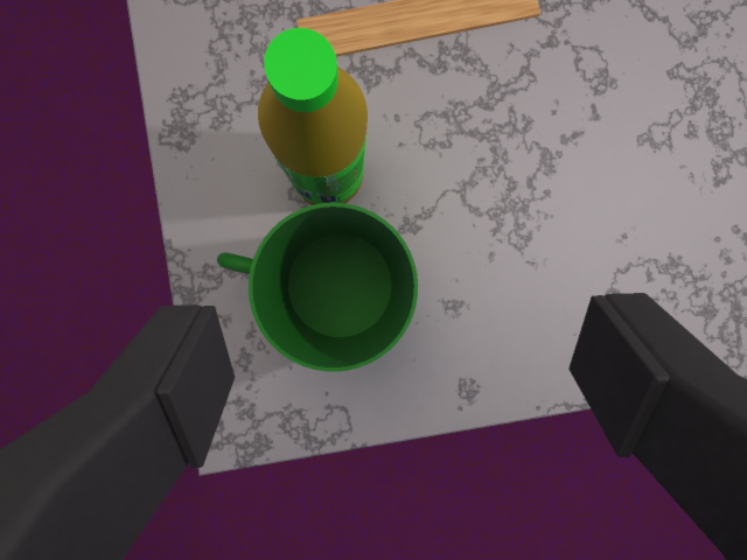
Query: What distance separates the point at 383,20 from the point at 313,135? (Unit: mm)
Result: Approx. 205mm
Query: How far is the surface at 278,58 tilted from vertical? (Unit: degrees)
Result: Approx. 90°
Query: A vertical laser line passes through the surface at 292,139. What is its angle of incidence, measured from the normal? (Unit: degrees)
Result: Approx. 64°
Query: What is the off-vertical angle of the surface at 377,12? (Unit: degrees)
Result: Approx. 90°
